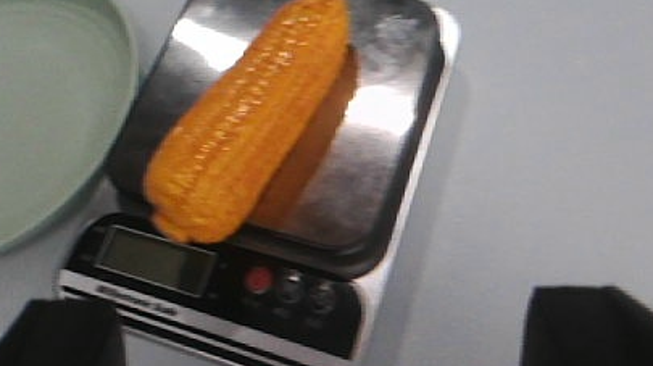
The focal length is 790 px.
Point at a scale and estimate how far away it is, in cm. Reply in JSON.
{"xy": [274, 302], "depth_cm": 33.9}
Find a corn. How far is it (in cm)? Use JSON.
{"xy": [210, 168], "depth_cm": 31.7}
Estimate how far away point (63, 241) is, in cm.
40.2
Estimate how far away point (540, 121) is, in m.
0.39
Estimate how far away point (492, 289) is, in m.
0.35
